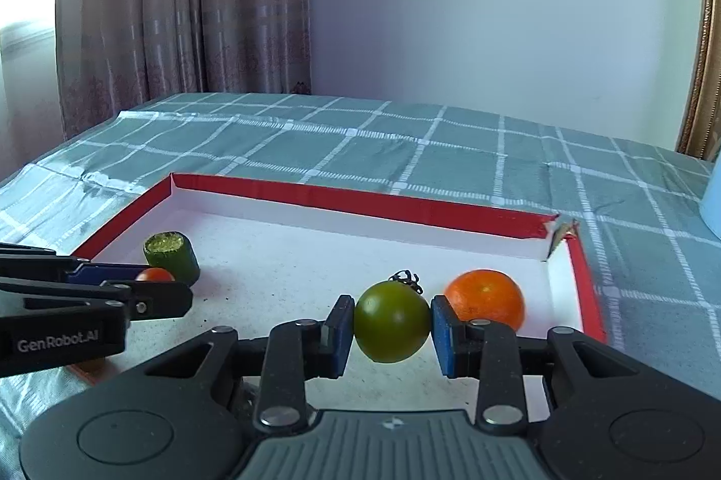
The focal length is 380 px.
### Setting something down next to the orange at (479, 293) but not between the red tomato at (155, 273) and the orange at (479, 293), which side of the orange at (479, 293) should it go, left or right?
right

### Suppose you list the objects from nearest to farthest relative to the camera. Is the green tomato at (391, 316) listed later than the orange at (479, 293)?
no

### If the camera image were flipped horizontally, on which side of the red tomato at (155, 273) would the orange at (479, 293) appear, right or left?
left

### If someone denied that the green tomato at (391, 316) is farther from the camera than the orange at (479, 293), would they be right or wrong?
right

